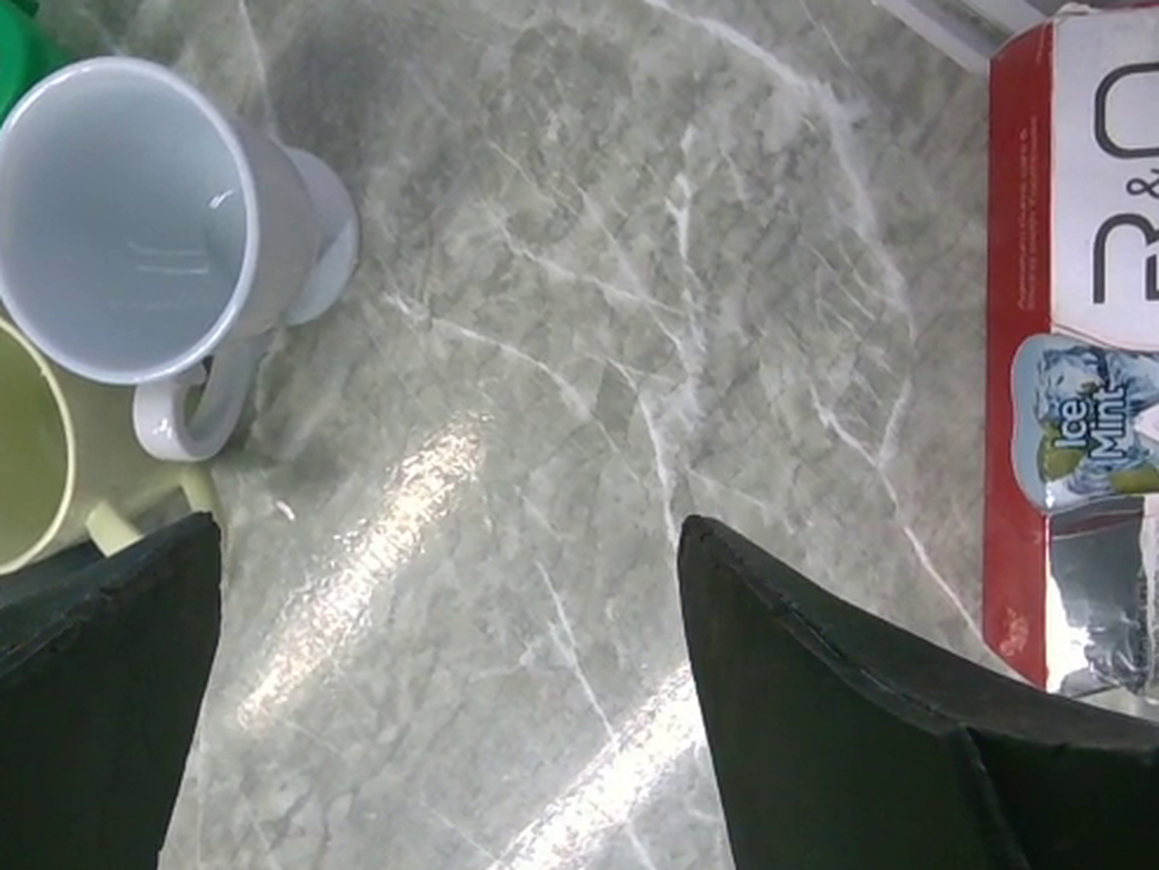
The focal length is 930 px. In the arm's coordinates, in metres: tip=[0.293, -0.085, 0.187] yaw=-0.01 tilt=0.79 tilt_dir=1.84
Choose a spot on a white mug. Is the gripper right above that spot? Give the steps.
White mug: at (123, 219)
Where the gripper would land: (607, 416)
Gap right in the image ≈ -0.135 m
Gap up in the image ≈ 0.063 m
Image right, in the arm's axes = (cos(yaw), sin(yaw)) = (cos(-0.01), sin(-0.01)) = (1.000, -0.010)
Image up, in the arm's axes = (-sin(yaw), cos(yaw)) = (0.010, 1.000)
Move = gap right × image right + gap up × image up = -0.135 × (1.000, -0.010) + 0.063 × (0.010, 1.000) = (-0.134, 0.064) m
Target = tip + move = (0.293, -0.085) + (-0.134, 0.064) = (0.159, -0.021) m
Distance to move = √((-0.134)² + 0.064²) = 0.148 m
Lined up (within 0.02 m)? 0.148 ≥ 0.02, so no
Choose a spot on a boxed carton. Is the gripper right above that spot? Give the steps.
Boxed carton: at (1110, 337)
Where the gripper would land: (607, 416)
Gap right in the image ≈ 0.139 m
Gap up in the image ≈ 0.029 m
Image right, in the arm's axes = (cos(yaw), sin(yaw)) = (cos(-0.01), sin(-0.01)) = (1.000, -0.010)
Image up, in the arm's axes = (-sin(yaw), cos(yaw)) = (0.010, 1.000)
Move = gap right × image right + gap up × image up = 0.139 × (1.000, -0.010) + 0.029 × (0.010, 1.000) = (0.139, 0.028) m
Target = tip + move = (0.293, -0.085) + (0.139, 0.028) = (0.432, -0.057) m
Distance to move = √(0.139² + 0.028²) = 0.142 m
Lined up (within 0.02 m)? 0.142 ≥ 0.02, so no
